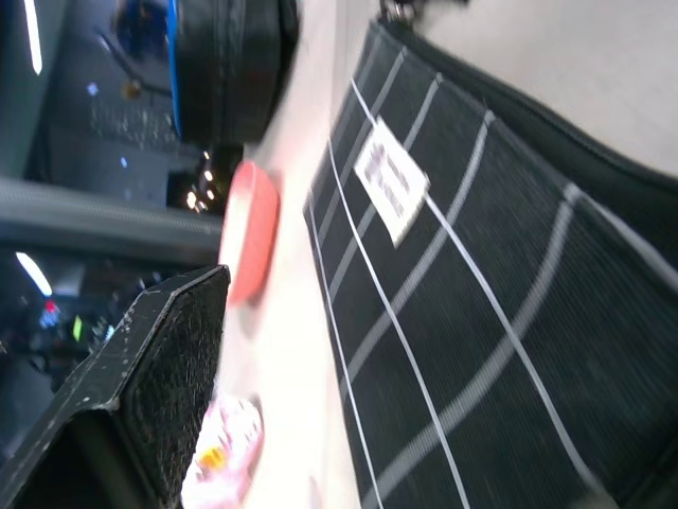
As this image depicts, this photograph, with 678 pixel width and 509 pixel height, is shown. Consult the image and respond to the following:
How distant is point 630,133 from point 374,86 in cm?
11.5

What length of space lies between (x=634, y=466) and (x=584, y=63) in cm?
9.9

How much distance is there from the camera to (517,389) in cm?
9.2

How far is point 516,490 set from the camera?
0.290ft

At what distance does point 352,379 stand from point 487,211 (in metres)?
0.090

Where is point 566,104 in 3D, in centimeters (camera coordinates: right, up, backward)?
(6.2, 4.2, -11.5)

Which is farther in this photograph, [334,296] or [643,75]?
[334,296]

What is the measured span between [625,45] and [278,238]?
33.4 cm

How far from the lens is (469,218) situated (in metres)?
0.115

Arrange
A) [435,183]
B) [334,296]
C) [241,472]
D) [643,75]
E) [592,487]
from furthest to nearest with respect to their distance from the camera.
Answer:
[241,472] > [334,296] > [435,183] > [643,75] > [592,487]

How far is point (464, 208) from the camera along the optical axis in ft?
0.385

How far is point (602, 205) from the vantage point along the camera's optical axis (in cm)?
8.5

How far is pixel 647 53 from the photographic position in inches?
3.84

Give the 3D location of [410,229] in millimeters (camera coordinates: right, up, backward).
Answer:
(24, 9, -142)

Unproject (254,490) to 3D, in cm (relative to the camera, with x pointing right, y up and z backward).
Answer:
(-7.3, -20.0, -35.4)

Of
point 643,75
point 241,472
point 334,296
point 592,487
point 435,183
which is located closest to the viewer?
point 592,487

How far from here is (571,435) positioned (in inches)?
3.08

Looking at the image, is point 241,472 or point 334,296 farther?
point 241,472

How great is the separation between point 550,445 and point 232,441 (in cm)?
28.4

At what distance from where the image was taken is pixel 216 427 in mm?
318

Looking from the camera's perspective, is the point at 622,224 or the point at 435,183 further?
the point at 435,183

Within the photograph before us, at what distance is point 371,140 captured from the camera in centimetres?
18.2

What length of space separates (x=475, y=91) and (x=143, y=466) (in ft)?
0.415
